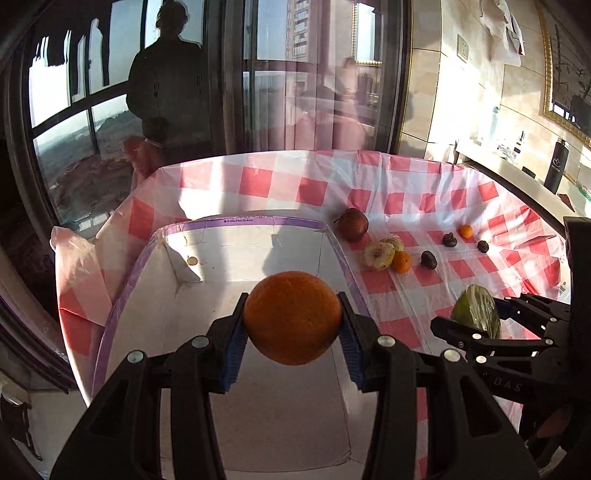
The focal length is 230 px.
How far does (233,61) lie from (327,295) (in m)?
0.438

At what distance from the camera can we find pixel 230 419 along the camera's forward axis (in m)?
0.203

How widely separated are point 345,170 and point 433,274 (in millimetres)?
279

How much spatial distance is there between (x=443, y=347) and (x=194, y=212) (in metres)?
0.485

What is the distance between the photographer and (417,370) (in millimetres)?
63

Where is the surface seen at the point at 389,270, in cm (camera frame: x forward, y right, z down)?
(40.6, 18.2, 5.1)

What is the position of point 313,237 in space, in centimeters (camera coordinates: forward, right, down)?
(32.1, 2.7, -0.8)

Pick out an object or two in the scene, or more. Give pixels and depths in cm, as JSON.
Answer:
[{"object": "purple-walled box", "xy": [258, 222], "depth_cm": 31.8}]

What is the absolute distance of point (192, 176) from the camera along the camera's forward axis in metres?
0.372

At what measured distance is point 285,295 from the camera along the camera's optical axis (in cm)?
9.3

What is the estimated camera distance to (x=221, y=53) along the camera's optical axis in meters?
0.294

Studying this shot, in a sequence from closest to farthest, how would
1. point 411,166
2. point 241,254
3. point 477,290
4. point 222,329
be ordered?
point 222,329 < point 477,290 < point 241,254 < point 411,166

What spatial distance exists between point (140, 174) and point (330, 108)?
67.8cm

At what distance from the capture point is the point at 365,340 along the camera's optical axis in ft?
0.256

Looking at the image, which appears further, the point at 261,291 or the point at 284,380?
the point at 284,380

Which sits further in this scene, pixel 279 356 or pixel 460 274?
pixel 460 274

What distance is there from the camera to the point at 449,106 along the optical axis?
19.56 inches

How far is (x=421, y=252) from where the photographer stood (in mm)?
446
